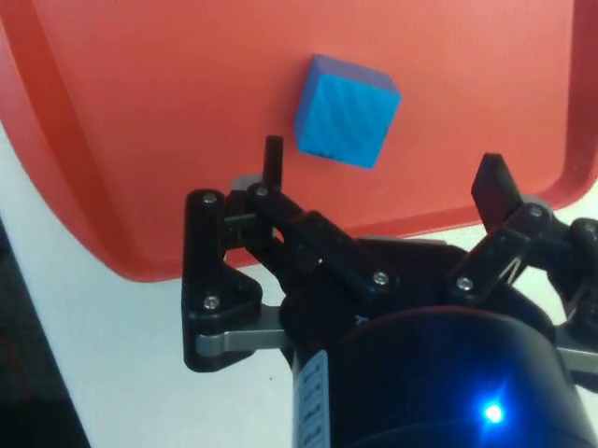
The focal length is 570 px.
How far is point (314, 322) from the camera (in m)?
0.135
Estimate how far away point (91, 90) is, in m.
0.351
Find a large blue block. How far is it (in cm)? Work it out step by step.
Pixel: (349, 100)
Edge pixels: (334, 158), (360, 67)
Size in the image = sqrt((360 - 334)^2 + (158 - 67)^2) = 95 px
True size ≈ 5.7 cm
Depth = focal length * true size / size in the image = 570 * 5.7 / 95 = 34.2 cm
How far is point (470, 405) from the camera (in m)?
0.102
